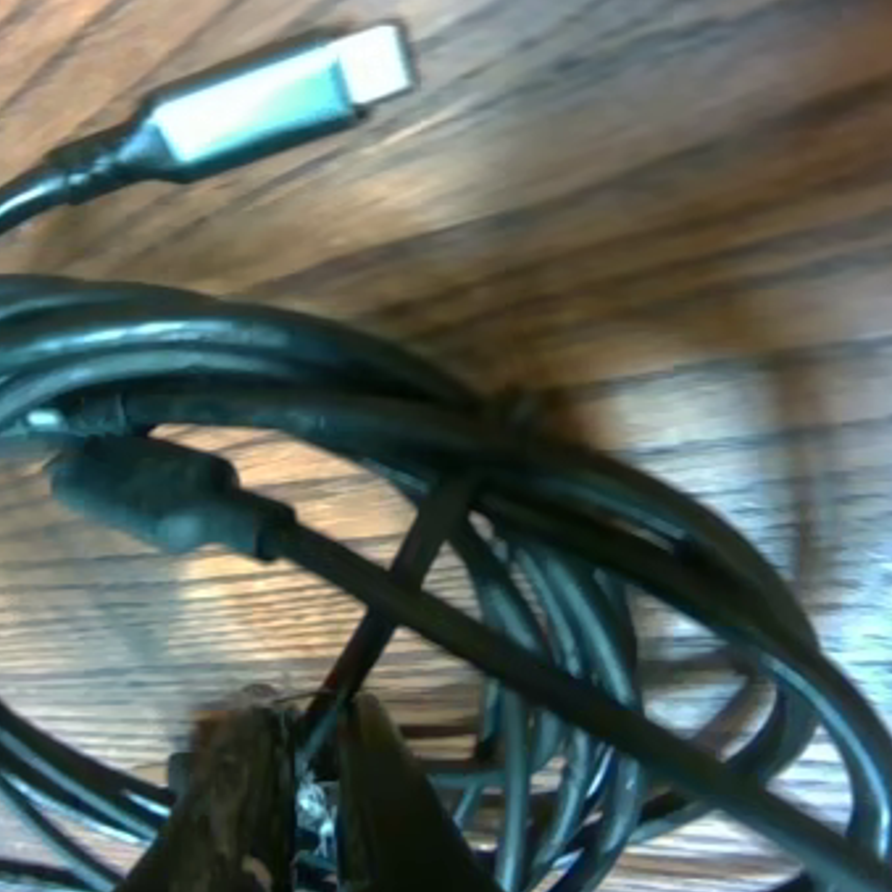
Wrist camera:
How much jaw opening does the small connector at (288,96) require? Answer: 1.1 cm
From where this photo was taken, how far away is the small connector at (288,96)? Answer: 10.2 cm
